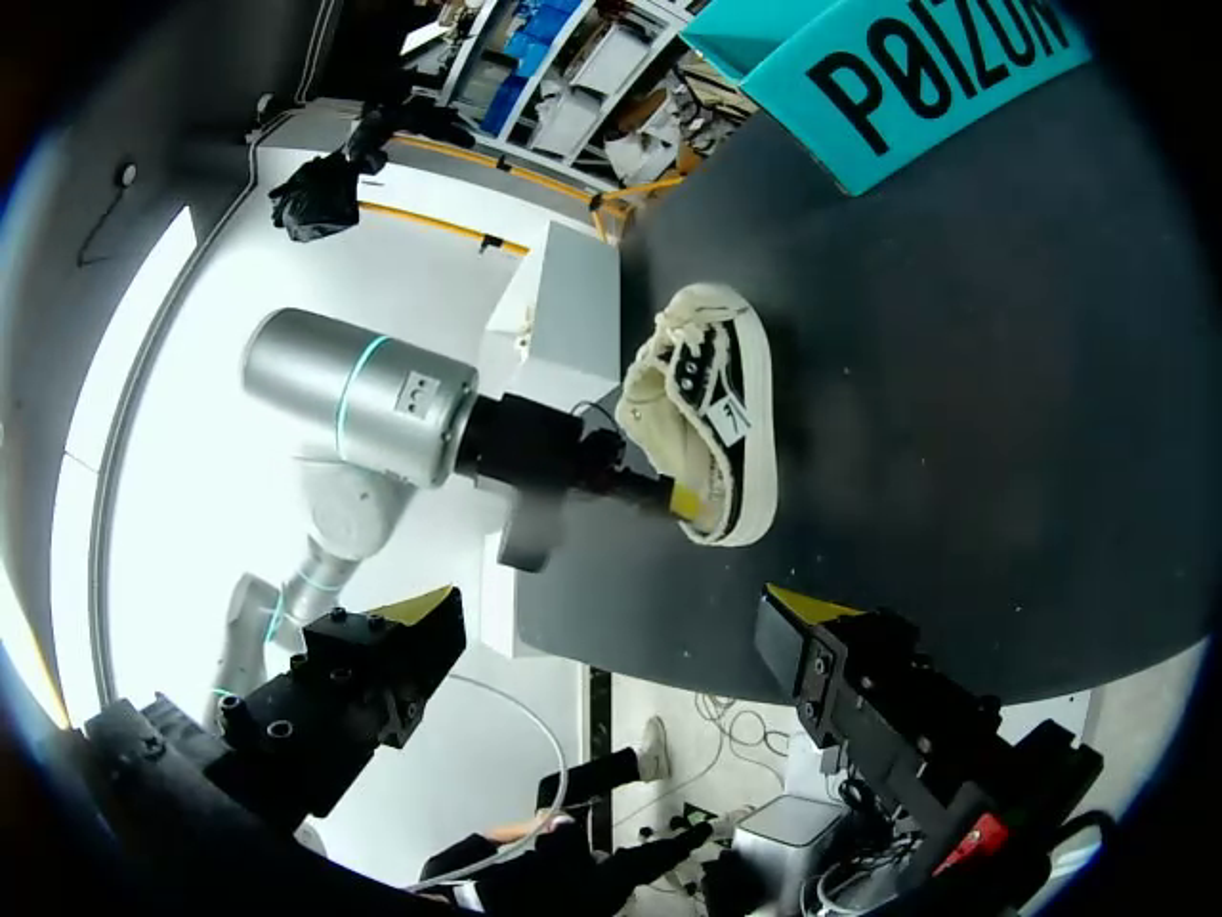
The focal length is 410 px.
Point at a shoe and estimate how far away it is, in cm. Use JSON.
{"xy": [694, 405], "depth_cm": 29.6}
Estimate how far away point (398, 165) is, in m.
1.54
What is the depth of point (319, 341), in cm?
21.9
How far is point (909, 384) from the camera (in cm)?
21.9
